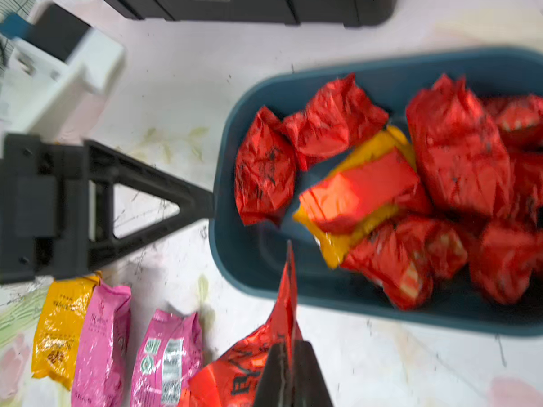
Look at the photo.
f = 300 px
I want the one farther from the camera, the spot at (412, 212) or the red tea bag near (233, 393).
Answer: The spot at (412, 212).
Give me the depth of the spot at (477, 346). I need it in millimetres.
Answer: 213mm.
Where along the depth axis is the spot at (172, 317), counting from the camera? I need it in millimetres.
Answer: 310mm.
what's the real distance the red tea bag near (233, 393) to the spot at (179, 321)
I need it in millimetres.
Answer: 200mm.
